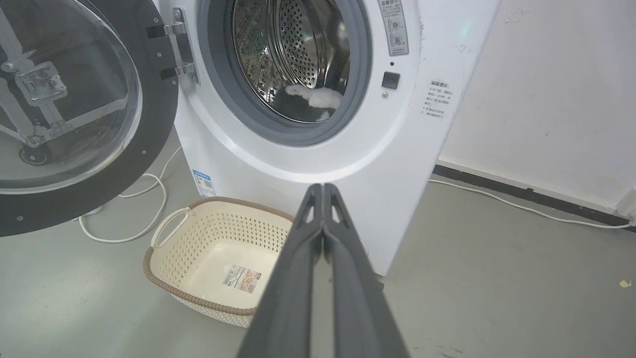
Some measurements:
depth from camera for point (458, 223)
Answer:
About 81.8 centimeters.
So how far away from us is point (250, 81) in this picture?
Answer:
About 57.9 centimeters.
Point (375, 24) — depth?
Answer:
About 34.4 centimeters.
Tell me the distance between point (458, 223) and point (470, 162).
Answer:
About 26.8 centimeters.
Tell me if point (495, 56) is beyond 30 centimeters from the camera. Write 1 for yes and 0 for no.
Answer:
1
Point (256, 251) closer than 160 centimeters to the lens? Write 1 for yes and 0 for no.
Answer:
1
